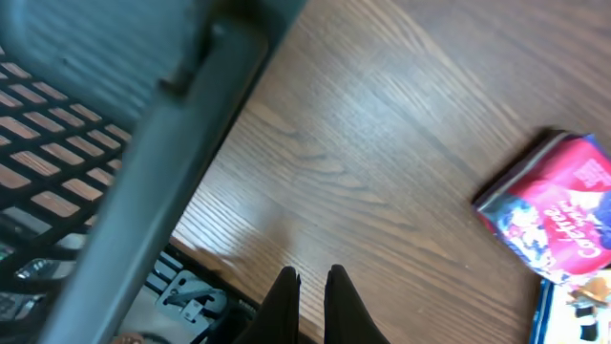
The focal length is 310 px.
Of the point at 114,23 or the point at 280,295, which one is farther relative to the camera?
the point at 114,23

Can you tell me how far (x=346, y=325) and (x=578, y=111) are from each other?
404mm

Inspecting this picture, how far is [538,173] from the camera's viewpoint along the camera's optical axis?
0.996 ft

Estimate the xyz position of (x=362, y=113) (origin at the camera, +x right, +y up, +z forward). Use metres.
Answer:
(0.060, 0.064, 0.335)

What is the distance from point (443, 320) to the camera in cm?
40.2

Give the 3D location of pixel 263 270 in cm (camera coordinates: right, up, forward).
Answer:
(-5.4, -12.2, 38.7)

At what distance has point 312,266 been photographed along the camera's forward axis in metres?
0.38

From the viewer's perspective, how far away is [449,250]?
1.234ft

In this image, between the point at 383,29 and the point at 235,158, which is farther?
the point at 235,158

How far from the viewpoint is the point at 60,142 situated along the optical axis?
23.7 centimetres

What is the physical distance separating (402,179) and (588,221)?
17.9 centimetres

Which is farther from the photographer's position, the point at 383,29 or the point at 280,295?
the point at 383,29

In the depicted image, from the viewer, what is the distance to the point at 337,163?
35.0 cm

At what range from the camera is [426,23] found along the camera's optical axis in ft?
1.02

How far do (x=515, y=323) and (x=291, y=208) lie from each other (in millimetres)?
331

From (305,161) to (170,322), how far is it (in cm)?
27.0

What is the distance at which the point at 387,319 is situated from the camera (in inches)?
15.88

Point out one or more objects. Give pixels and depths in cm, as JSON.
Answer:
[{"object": "red packet", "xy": [558, 215], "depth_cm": 30.0}]
